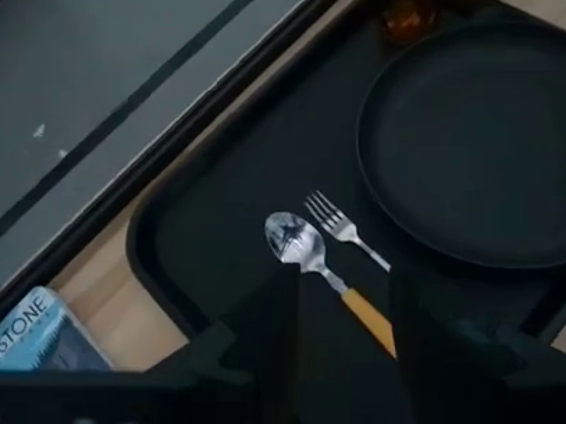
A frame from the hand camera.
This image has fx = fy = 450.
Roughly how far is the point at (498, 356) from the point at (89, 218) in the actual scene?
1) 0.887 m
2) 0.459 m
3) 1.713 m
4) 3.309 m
2) 0.459 m

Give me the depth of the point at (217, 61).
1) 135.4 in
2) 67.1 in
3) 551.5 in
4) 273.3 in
2) 67.1 in

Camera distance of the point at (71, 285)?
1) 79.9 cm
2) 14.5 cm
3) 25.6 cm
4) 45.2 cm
4) 45.2 cm

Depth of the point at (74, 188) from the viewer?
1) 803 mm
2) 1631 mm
2) 1631 mm

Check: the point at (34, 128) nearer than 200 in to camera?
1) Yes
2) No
1) Yes

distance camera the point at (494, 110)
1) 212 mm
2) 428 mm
2) 428 mm

